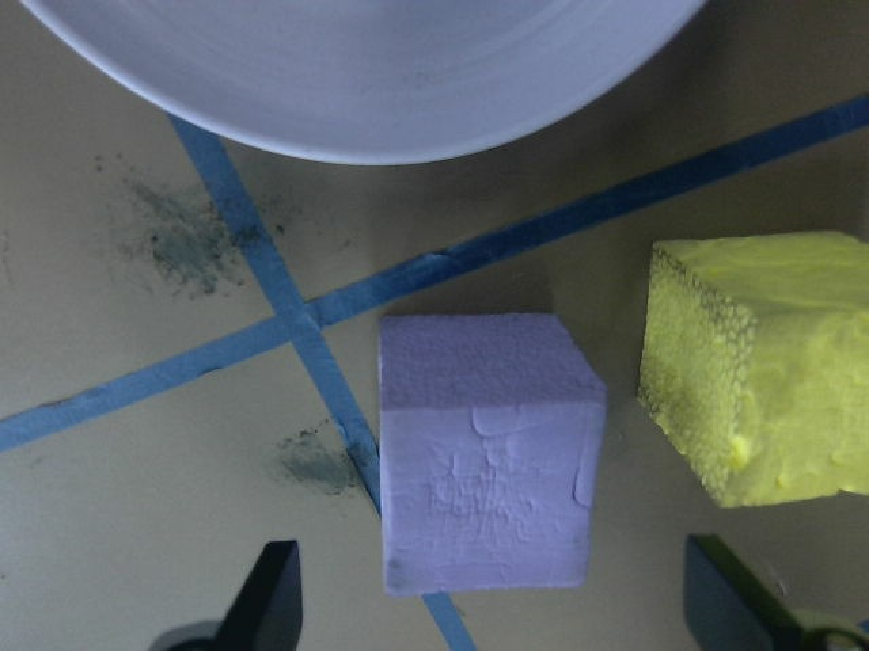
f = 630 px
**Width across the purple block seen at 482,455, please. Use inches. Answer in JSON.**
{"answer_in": 2.2}

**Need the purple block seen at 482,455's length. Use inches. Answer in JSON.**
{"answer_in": 3.2}

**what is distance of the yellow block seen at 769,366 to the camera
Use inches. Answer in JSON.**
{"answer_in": 6.1}

